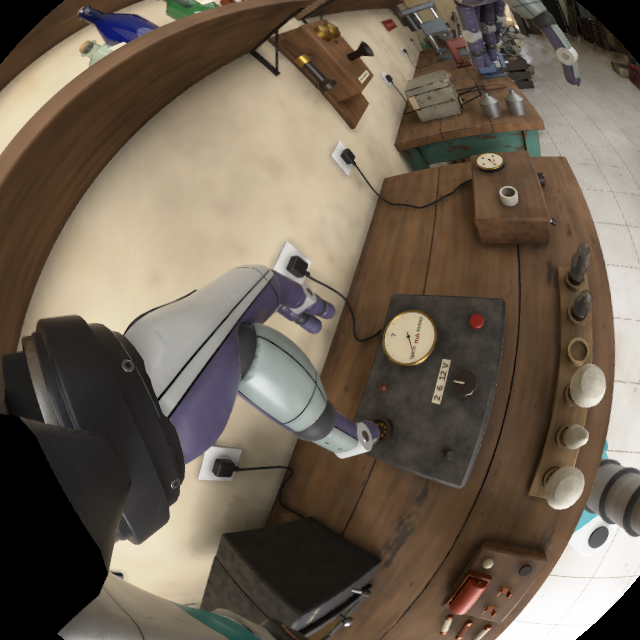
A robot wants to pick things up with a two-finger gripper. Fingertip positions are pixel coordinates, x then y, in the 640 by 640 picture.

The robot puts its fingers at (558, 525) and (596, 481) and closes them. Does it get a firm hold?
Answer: No

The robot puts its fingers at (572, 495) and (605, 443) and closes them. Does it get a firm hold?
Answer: No

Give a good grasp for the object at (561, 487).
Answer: [[543, 509], [580, 460]]

